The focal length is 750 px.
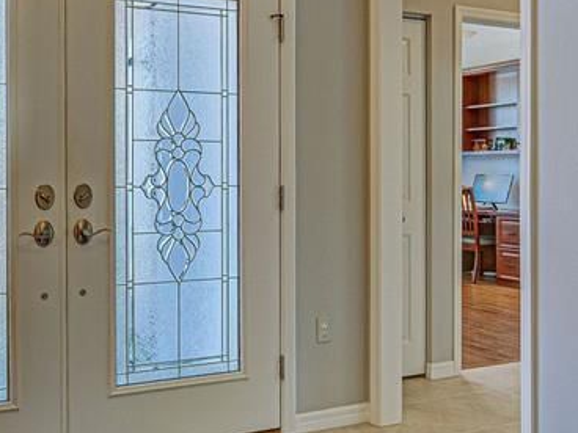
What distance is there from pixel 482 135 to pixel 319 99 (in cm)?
690

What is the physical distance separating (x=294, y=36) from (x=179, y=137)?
704 mm

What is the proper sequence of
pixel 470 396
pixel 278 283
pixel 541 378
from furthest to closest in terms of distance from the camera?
pixel 470 396
pixel 278 283
pixel 541 378

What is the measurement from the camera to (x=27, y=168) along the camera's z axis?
2.80 m

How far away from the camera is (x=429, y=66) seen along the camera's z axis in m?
4.49

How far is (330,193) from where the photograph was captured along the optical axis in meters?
3.50

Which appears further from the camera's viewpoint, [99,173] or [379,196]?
[379,196]

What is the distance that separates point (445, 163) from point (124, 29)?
228 centimetres

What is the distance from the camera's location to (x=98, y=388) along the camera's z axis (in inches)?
118

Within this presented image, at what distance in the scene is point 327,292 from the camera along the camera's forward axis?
353 centimetres

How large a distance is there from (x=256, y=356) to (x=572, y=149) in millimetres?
1575

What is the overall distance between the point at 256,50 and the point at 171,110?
1.55 feet

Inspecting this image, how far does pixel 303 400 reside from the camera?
11.5ft

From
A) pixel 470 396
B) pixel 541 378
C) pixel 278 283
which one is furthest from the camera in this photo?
pixel 470 396

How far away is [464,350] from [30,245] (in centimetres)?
327

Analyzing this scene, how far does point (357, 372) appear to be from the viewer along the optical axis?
3634 millimetres

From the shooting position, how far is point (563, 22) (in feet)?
8.51

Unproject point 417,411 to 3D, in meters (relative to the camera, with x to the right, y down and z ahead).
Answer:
(0.62, 0.95, 3.85)

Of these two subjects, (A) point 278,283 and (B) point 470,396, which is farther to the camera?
(B) point 470,396

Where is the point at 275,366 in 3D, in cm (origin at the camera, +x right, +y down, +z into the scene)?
(-7, 66, 341)

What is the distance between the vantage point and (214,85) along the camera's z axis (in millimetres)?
3194

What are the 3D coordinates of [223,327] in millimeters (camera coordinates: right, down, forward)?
(-294, 473, 3298)
